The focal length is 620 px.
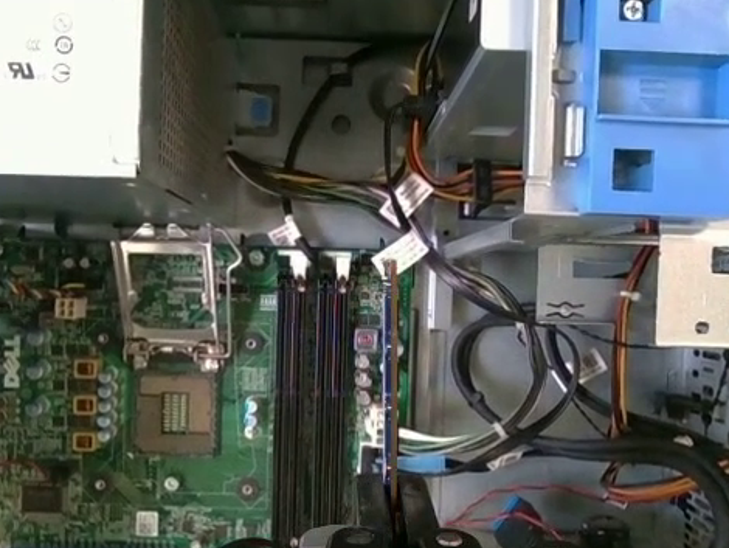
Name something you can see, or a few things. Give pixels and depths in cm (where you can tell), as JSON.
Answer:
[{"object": "processor socket", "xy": [179, 409], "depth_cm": 30.4}, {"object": "ram", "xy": [386, 376]}]

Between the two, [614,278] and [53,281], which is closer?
[614,278]

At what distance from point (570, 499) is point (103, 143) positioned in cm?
28.1

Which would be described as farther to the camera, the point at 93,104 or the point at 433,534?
the point at 93,104

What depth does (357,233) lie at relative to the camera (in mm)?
318

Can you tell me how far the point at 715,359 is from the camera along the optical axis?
1.012ft

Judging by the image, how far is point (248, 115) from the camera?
318mm

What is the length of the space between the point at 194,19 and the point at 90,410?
19.1 cm

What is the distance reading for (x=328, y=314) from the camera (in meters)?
0.30

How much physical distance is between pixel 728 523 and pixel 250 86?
0.928ft

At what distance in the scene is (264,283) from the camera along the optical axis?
308 mm

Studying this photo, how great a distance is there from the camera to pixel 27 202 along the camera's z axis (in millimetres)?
231

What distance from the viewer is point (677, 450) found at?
24.3 centimetres

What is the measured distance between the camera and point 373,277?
1.017 ft

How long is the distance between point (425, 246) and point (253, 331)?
97 mm

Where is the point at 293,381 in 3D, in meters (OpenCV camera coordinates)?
(-0.035, 0.054, 0.304)

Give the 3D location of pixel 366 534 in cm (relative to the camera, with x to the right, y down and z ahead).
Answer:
(0.0, 5.0, 11.4)

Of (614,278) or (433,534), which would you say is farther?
(614,278)
